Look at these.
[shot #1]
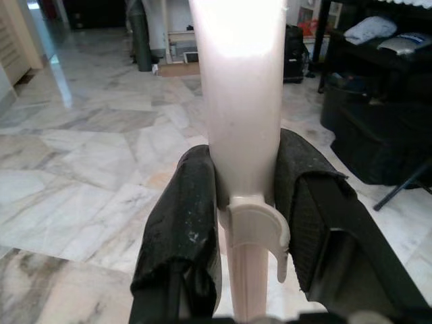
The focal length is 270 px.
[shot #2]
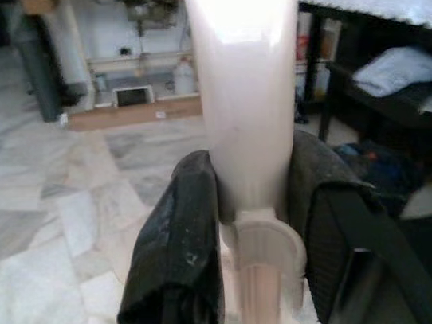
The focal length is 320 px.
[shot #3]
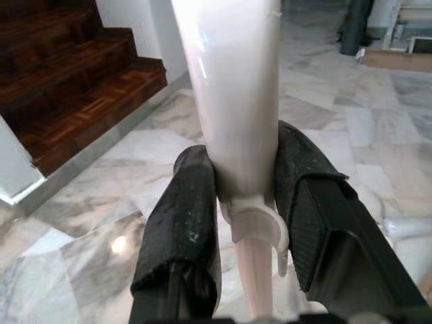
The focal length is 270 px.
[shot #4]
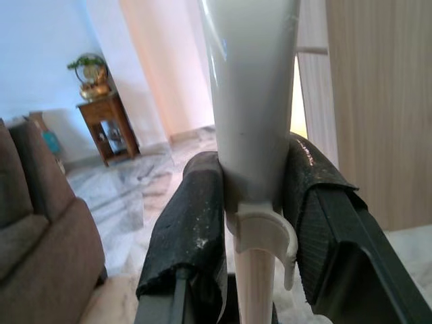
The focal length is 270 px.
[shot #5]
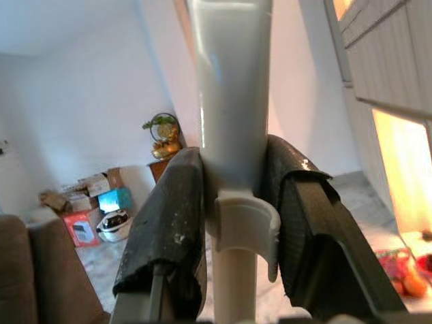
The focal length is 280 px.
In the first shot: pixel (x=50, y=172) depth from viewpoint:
130 cm.
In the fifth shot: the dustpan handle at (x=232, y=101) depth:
8 cm.
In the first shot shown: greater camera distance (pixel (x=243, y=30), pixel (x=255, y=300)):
Pixel (x=255, y=300).
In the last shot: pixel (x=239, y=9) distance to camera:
7 cm.
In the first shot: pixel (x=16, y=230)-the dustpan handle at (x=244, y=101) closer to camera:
The dustpan handle at (x=244, y=101).
